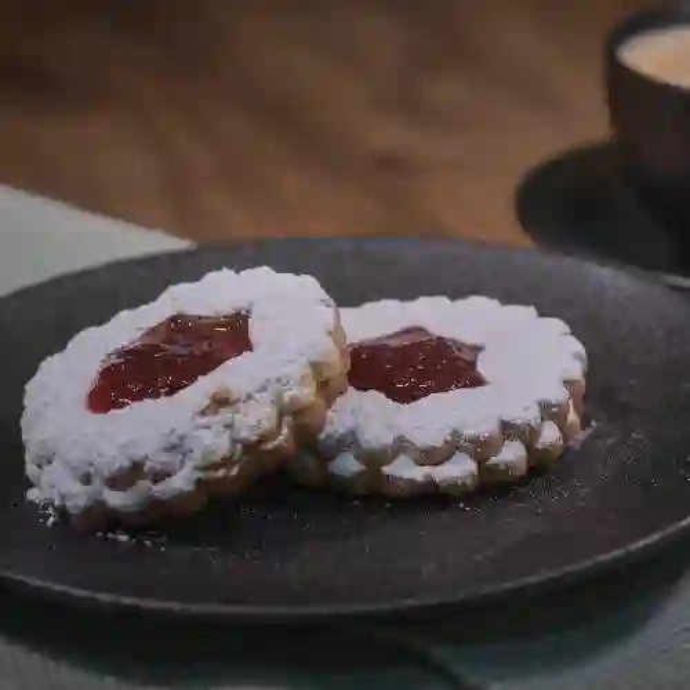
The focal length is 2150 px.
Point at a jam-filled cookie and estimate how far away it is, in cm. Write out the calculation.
Location: (182, 395)
Edge pixels: (28, 475), (337, 318)
Size in pixels = √((337 - 28)² + (475 - 318)²) = 347 px
Actual size ≈ 6.6 cm
Depth = focal length × actual size / size in pixels = 2150 × 6.6 / 347 = 40.9 cm
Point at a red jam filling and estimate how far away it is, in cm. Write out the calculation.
Location: (169, 359)
Edge pixels: (89, 396), (249, 320)
Size in pixels = √((249 - 89)² + (396 - 320)²) = 177 px
Actual size ≈ 3.5 cm
Depth = focal length × actual size / size in pixels = 2150 × 3.5 / 177 = 42.5 cm
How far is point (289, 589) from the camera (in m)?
0.381
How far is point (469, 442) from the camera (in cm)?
41.0
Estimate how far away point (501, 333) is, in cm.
44.5
